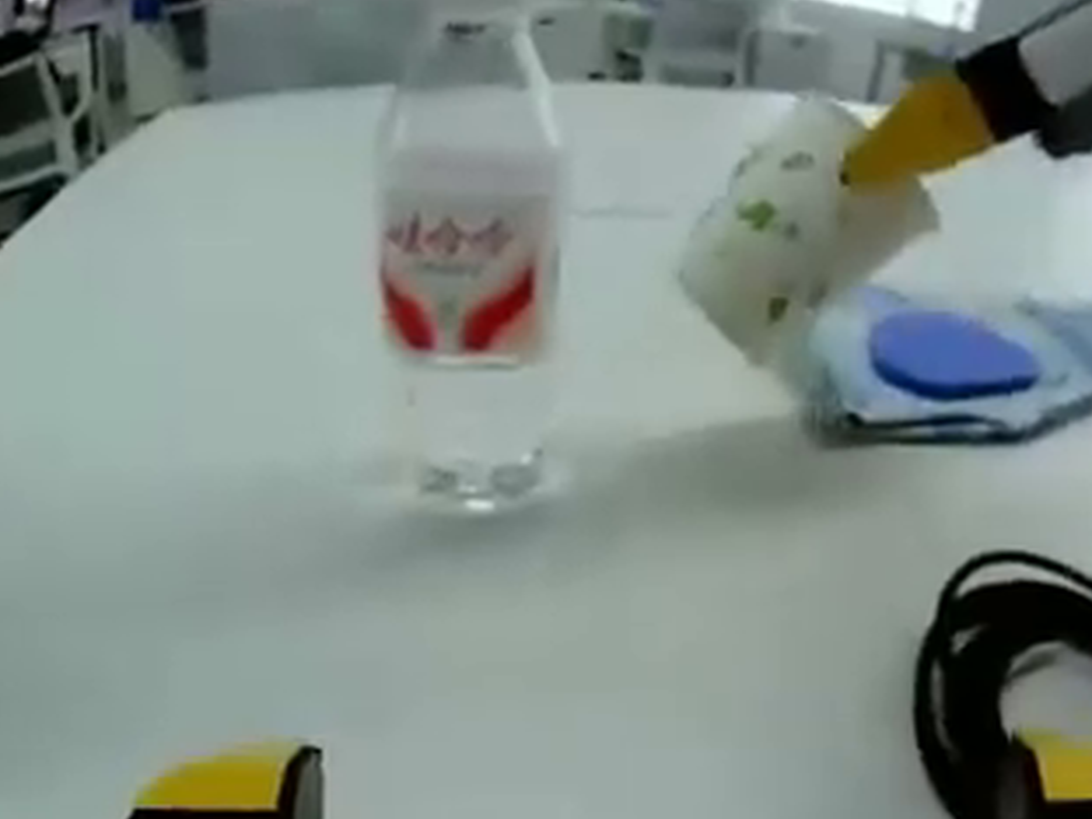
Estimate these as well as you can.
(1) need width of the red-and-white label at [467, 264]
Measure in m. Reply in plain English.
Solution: Somewhere near 0.048m.
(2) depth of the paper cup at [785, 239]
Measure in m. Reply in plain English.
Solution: Depth: 0.227m.
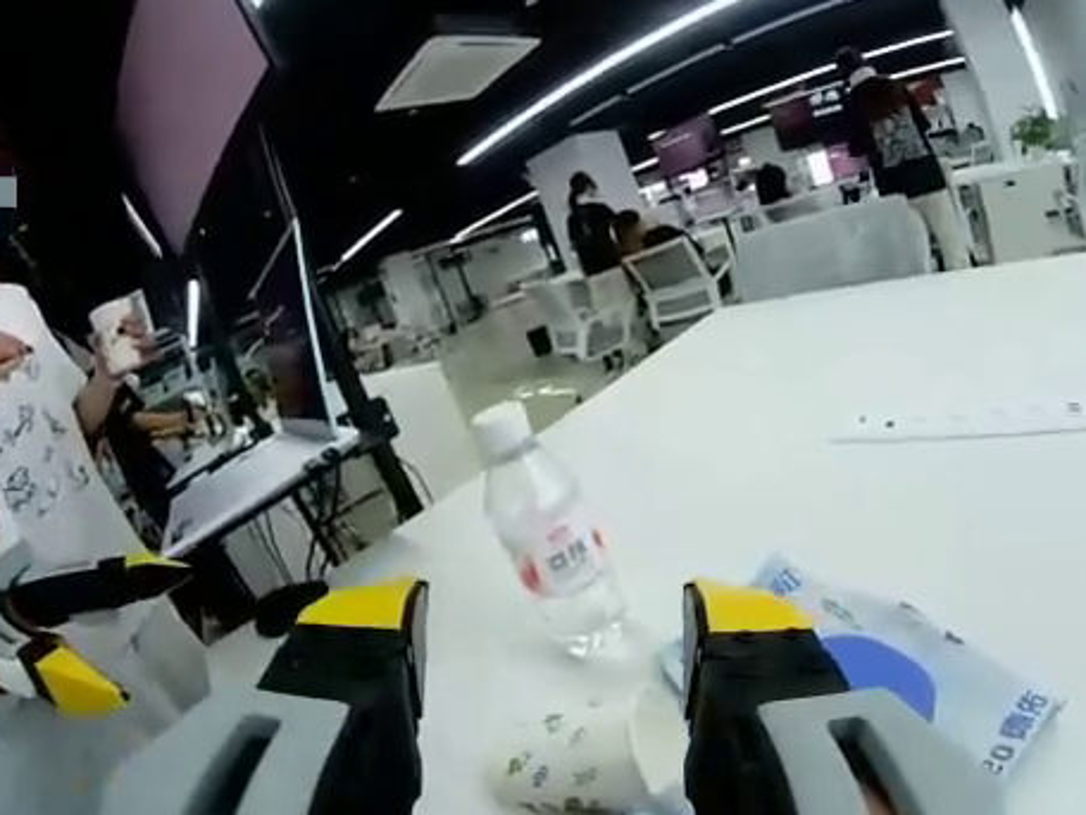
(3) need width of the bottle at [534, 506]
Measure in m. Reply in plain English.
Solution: Somewhere near 0.052m.
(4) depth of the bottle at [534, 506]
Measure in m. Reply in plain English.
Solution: Depth: 0.275m.
